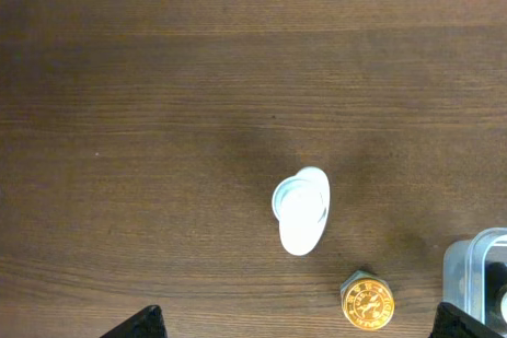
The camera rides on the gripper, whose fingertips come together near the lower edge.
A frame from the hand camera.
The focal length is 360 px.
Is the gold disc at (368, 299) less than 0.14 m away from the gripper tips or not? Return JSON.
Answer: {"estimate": false}
